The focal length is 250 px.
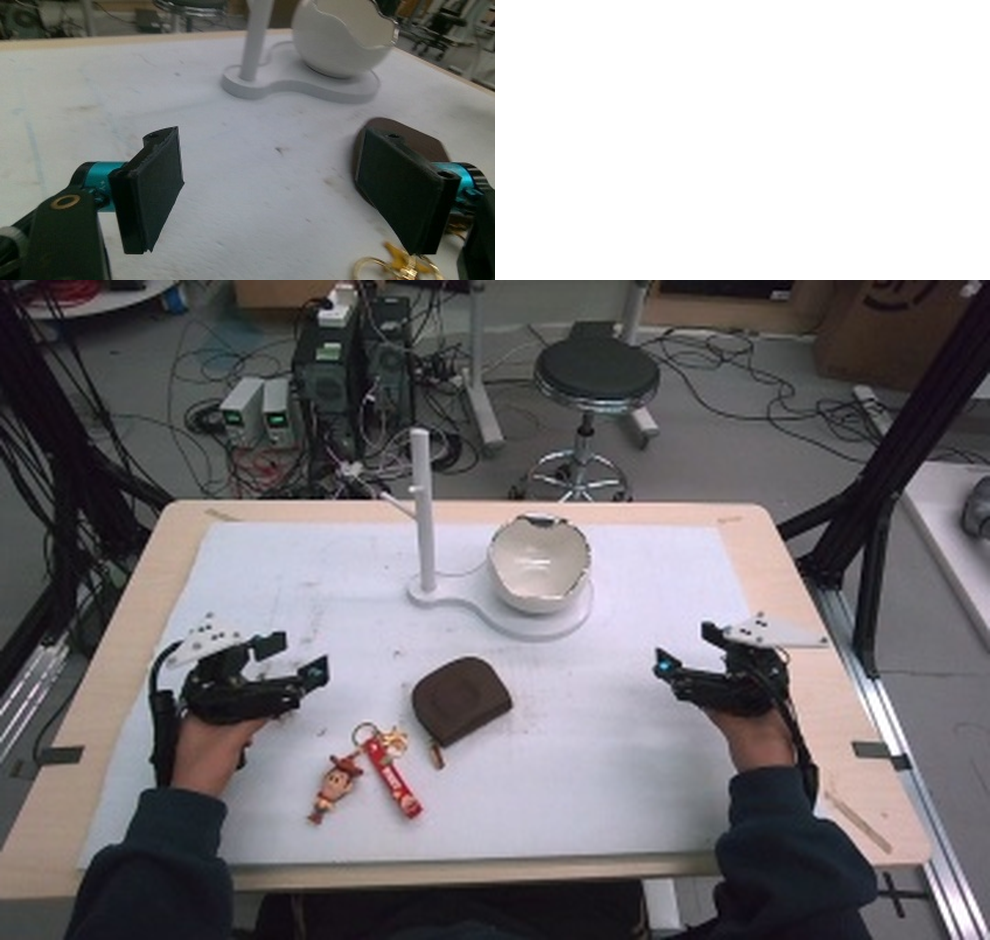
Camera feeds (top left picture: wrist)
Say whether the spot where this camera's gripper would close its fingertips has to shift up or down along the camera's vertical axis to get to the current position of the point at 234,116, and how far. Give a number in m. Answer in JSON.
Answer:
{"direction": "up", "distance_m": 0.030}

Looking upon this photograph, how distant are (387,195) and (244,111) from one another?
19.2 cm

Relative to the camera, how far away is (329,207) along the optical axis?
0.190m

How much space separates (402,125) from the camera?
0.843ft

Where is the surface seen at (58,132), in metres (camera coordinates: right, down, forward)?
(-0.143, -0.005, 0.190)

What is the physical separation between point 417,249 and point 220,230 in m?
0.110

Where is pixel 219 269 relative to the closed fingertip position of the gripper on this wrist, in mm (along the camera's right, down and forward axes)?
(-26, 65, 27)

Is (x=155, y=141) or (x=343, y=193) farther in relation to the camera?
(x=343, y=193)

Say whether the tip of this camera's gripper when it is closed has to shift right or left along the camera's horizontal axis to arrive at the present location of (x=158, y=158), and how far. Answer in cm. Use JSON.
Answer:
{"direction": "left", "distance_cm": 3.9}

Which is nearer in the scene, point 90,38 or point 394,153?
point 394,153

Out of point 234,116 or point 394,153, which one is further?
point 234,116

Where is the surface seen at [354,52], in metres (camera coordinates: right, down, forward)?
(0.127, -0.101, 0.296)

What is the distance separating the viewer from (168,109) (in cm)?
24.1

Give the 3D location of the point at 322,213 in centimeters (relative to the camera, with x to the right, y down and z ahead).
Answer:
(5.5, 5.4, 18.5)

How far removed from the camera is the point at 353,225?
18.2 cm

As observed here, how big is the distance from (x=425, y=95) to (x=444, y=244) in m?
0.309

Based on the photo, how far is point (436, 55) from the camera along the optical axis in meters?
3.053

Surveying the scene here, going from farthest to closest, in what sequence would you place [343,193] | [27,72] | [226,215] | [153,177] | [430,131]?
[430,131], [27,72], [343,193], [226,215], [153,177]

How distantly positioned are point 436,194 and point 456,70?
11.642ft

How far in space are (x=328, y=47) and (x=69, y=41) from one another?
315 millimetres

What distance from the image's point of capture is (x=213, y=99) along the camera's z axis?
27.1 cm

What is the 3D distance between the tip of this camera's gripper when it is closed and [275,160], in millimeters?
107

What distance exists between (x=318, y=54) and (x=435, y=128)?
182 mm

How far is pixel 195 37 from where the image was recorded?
0.405 metres

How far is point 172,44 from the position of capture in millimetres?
363

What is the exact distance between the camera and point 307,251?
0.159m

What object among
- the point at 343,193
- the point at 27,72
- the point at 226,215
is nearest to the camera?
the point at 226,215
